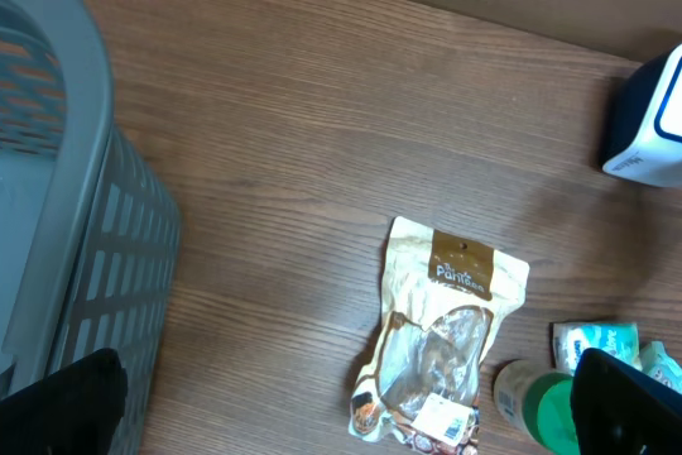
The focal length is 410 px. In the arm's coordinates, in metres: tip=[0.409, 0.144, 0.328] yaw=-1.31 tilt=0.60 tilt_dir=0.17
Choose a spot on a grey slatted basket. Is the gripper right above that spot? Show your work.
Grey slatted basket: at (49, 206)
Where the gripper would land: (306, 307)
Error right in the image ≈ -0.101 m
Error up in the image ≈ 0.050 m
Image right, in the arm's axes = (cos(yaw), sin(yaw)) = (cos(-1.31), sin(-1.31)) = (0.258, -0.966)
Image up, in the arm's axes = (-sin(yaw), cos(yaw)) = (0.966, 0.258)
Move = error right × image right + error up × image up = -0.101 × (0.258, -0.966) + 0.050 × (0.966, 0.258) = (0.022, 0.110) m
Target = tip + move = (0.409, 0.144) + (0.022, 0.110) = (0.431, 0.254) m
Distance to move = √(0.022² + 0.110²) = 0.112 m
Lined up (within 0.02 m)? 0.112 ≥ 0.02, so no
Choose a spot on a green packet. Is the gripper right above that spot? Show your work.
Green packet: at (576, 335)
Where the gripper would land: (306, 307)
Error right in the image ≈ 0.272 m
Error up in the image ≈ -0.026 m
Image right, in the arm's axes = (cos(yaw), sin(yaw)) = (cos(-1.31), sin(-1.31)) = (0.258, -0.966)
Image up, in the arm's axes = (-sin(yaw), cos(yaw)) = (0.966, 0.258)
Move = error right × image right + error up × image up = 0.272 × (0.258, -0.966) + (-0.026) × (0.966, 0.258) = (0.045, -0.269) m
Target = tip + move = (0.409, 0.144) + (0.045, -0.269) = (0.454, -0.125) m
Distance to move = √(0.045² + (-0.269)²) = 0.273 m
Lined up (within 0.02 m)? 0.273 ≥ 0.02, so no
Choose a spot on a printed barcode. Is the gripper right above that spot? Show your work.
Printed barcode: at (454, 430)
Where the gripper would land: (306, 307)
Error right in the image ≈ 0.142 m
Error up in the image ≈ -0.113 m
Image right, in the arm's axes = (cos(yaw), sin(yaw)) = (cos(-1.31), sin(-1.31)) = (0.258, -0.966)
Image up, in the arm's axes = (-sin(yaw), cos(yaw)) = (0.966, 0.258)
Move = error right × image right + error up × image up = 0.142 × (0.258, -0.966) + (-0.113) × (0.966, 0.258) = (-0.073, -0.166) m
Target = tip + move = (0.409, 0.144) + (-0.073, -0.166) = (0.336, -0.022) m
Distance to move = √((-0.073)² + (-0.166)²) = 0.181 m
Lined up (within 0.02 m)? 0.181 ≥ 0.02, so no
